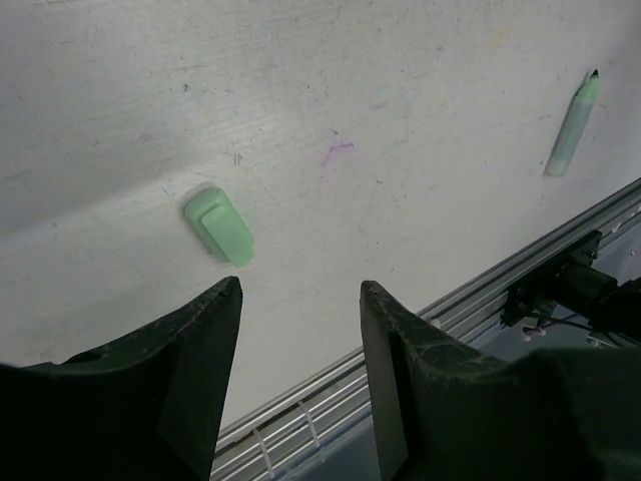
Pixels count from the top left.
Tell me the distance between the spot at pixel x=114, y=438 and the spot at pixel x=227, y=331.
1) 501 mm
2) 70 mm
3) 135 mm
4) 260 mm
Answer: 2
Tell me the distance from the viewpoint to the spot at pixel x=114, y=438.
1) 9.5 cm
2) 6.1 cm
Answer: 2
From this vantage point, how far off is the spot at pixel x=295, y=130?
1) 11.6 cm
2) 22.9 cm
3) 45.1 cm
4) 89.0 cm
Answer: 2
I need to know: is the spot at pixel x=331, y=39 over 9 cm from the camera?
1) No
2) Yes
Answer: 2
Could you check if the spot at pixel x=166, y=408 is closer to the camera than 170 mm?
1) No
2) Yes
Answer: 2
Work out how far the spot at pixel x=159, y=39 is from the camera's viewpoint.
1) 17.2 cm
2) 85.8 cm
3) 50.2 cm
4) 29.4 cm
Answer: 1
